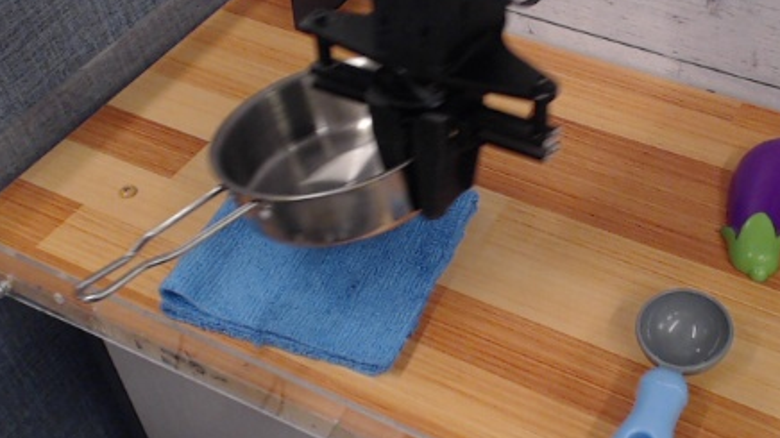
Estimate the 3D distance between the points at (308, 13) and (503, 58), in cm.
7.7
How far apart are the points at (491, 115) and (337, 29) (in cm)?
6.4
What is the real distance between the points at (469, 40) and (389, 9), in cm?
3.2
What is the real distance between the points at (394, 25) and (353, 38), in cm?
2.5
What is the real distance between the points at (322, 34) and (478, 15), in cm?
6.2
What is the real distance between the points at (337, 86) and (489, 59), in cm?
6.7
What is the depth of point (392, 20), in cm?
36.5
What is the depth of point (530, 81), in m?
0.366
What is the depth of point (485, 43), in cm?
38.3
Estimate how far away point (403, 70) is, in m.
0.373
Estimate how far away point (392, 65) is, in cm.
37.4
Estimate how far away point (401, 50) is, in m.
0.371
